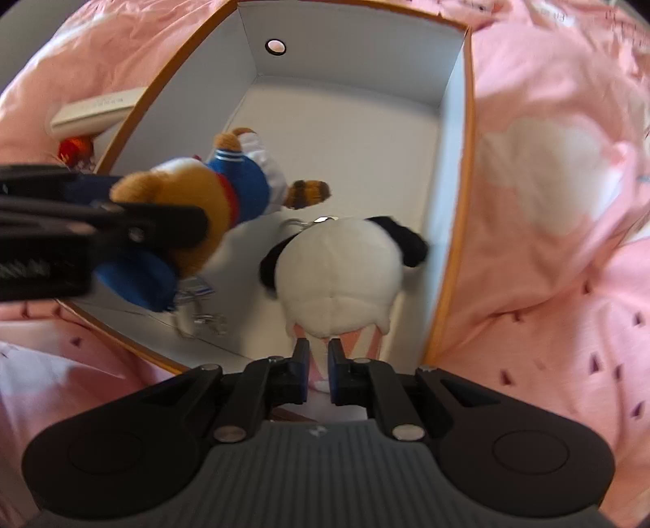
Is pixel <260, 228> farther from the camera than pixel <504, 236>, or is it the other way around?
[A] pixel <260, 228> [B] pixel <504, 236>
A
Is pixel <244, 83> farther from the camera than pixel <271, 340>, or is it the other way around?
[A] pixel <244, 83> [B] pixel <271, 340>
A
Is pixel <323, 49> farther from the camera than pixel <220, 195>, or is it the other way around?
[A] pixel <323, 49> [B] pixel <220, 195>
A
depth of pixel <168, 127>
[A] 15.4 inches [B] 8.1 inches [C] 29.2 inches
B
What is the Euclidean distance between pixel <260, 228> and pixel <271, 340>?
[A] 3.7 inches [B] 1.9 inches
A
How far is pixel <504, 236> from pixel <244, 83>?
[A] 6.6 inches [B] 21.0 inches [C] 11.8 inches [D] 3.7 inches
C
